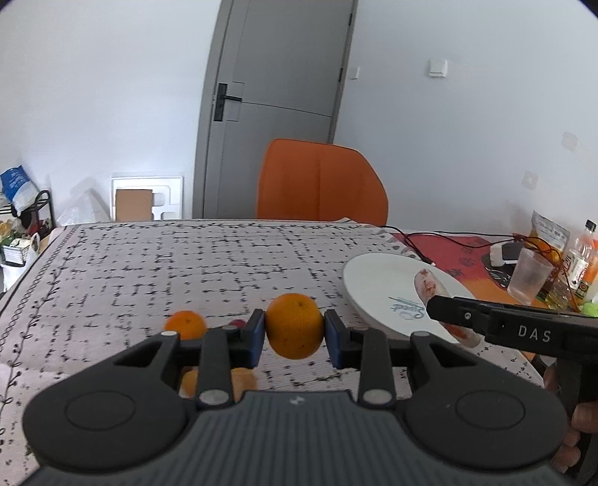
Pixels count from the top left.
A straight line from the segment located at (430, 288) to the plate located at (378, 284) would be 18.2 centimeters long.
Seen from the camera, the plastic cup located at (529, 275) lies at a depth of 42.1 centimeters.
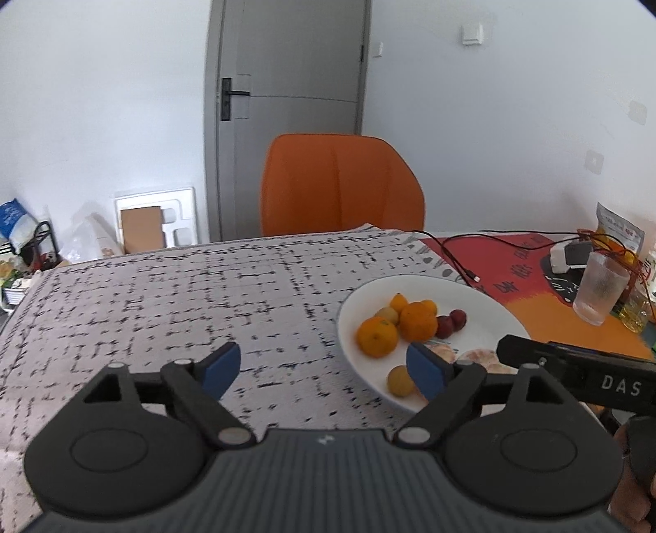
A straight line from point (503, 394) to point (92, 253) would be 166.3 centimeters long.
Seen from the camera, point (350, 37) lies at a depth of 138.3 centimeters.
